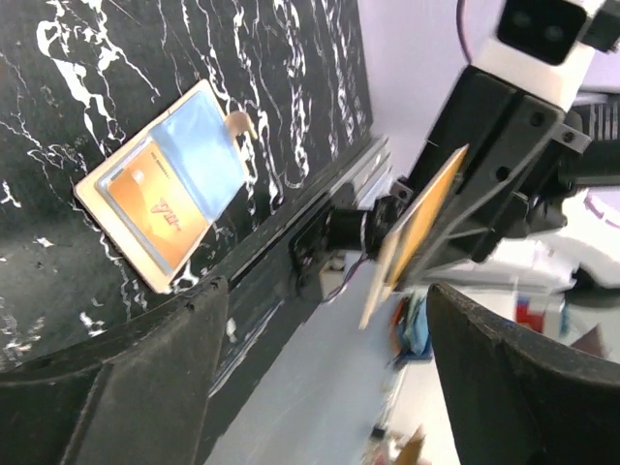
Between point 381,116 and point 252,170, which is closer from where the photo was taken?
point 252,170

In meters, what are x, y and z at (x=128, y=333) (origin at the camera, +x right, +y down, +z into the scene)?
(-0.040, 0.022, 0.094)

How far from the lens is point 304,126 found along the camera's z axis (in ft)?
1.76

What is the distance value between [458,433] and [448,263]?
14.5 centimetres

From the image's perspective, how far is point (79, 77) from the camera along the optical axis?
27.6 centimetres

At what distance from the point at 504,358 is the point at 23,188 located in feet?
0.88

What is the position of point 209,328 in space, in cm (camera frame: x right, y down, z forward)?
(-3.1, 3.0, 13.1)

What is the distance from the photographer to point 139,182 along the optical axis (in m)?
0.31

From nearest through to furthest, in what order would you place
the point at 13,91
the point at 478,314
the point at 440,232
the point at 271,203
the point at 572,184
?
the point at 478,314
the point at 440,232
the point at 13,91
the point at 572,184
the point at 271,203

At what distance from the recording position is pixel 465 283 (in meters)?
0.82

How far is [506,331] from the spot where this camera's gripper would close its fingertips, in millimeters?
69

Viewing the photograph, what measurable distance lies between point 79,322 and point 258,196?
220 mm

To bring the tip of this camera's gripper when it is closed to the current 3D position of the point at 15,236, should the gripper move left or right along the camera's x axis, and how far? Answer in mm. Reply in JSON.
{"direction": "left", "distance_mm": 174}

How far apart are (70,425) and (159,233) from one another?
276 mm

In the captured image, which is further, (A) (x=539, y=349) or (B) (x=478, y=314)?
(B) (x=478, y=314)

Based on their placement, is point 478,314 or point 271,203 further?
point 271,203

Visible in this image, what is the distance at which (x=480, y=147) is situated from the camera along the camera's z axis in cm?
22.8

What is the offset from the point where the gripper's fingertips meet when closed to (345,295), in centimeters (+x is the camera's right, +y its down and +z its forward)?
(5.2, 8.3, 52.2)

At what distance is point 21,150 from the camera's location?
24.8 cm

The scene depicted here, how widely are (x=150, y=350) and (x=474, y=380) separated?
0.07 m

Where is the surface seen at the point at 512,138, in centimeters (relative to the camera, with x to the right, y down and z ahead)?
(10.9, -5.1, 21.9)

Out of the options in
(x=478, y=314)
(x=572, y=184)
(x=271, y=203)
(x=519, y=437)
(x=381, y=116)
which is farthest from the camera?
(x=381, y=116)

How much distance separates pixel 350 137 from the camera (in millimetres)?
665

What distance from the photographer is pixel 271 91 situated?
46.7cm

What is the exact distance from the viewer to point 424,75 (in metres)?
0.70

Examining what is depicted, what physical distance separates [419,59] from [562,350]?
69.5cm

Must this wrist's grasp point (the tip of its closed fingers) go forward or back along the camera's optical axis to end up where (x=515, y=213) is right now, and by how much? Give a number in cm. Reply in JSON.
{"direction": "forward", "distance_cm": 9.9}
